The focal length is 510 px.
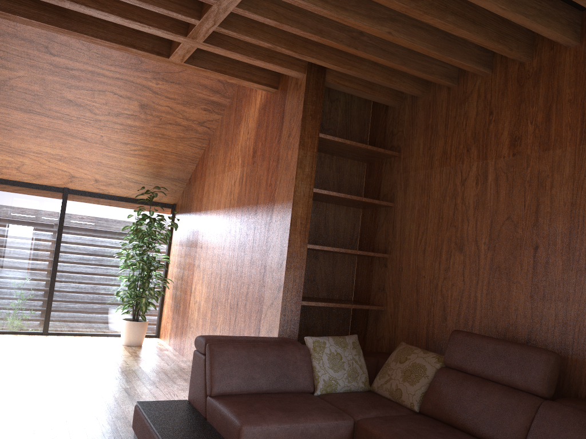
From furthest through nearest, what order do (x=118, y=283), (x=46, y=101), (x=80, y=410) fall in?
(x=118, y=283) > (x=46, y=101) > (x=80, y=410)

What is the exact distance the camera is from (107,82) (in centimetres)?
432

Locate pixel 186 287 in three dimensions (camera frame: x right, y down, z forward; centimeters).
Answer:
(-117, 66, 516)

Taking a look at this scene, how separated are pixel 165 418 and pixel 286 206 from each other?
4.92 feet

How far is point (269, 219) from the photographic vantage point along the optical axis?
3.61m

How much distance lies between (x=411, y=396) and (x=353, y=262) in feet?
4.77

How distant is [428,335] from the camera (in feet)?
10.7

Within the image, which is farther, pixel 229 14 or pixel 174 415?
pixel 229 14

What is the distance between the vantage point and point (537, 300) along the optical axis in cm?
261

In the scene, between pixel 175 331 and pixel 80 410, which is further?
pixel 175 331

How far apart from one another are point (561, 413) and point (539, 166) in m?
1.25

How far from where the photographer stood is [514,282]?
2.74m

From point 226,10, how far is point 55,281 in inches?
154

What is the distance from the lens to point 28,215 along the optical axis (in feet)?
17.2

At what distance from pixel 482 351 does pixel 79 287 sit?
4397 mm

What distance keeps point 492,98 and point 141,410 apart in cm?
267

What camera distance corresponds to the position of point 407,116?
147 inches

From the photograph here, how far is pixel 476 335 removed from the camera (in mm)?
2667

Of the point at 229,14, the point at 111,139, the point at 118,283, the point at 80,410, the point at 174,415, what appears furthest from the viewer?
the point at 118,283

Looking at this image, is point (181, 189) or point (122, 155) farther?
point (181, 189)

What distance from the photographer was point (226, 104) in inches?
187

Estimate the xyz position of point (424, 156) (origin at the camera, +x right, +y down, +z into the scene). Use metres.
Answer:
(0.85, -0.46, 3.52)

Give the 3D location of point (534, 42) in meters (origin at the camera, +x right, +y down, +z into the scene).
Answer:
(1.30, -1.01, 2.84)
